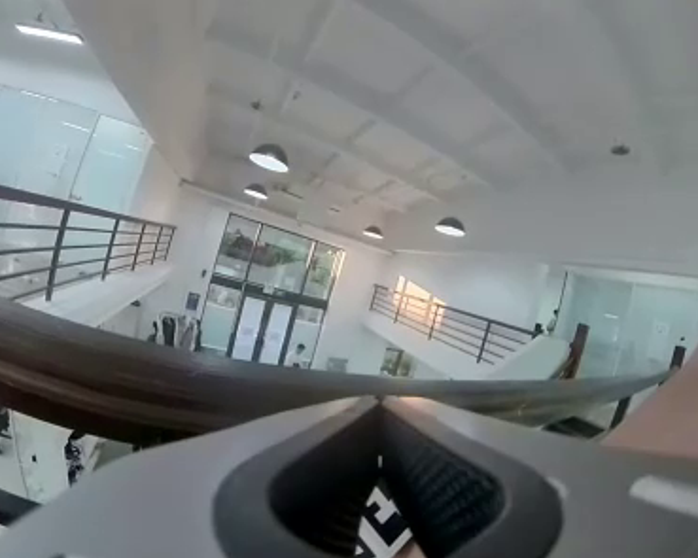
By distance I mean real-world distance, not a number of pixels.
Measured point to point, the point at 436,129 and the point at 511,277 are 2.9 m apart.
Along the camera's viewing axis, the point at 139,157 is 3.6 m out.
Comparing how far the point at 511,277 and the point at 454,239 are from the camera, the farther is the point at 454,239.
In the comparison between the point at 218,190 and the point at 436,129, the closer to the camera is the point at 436,129.
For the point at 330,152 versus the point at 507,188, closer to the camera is the point at 507,188.
